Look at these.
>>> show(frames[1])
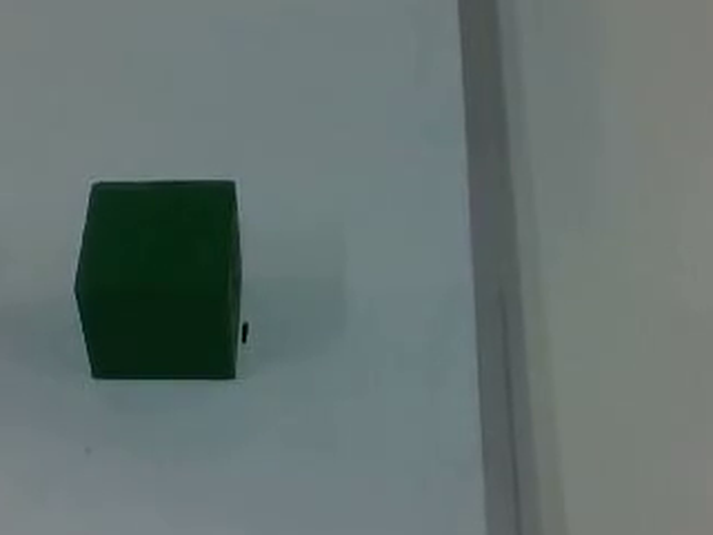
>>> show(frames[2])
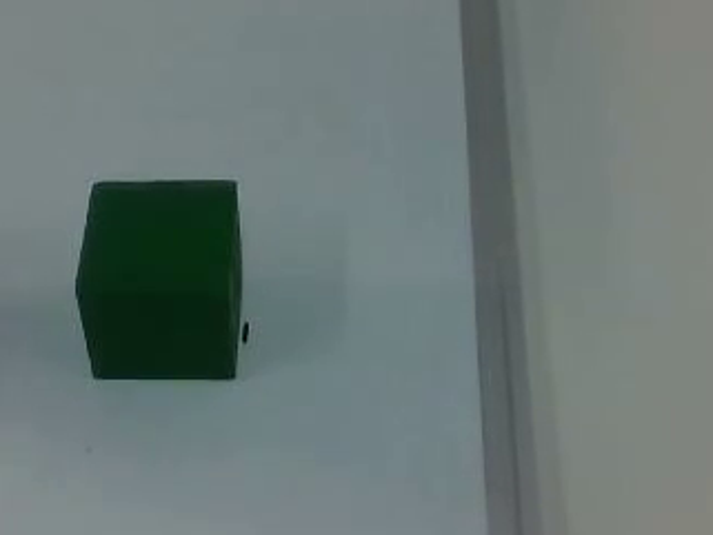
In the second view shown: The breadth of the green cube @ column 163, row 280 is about 5.2 centimeters.
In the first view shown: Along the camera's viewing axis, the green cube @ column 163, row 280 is 42.1 centimeters out.
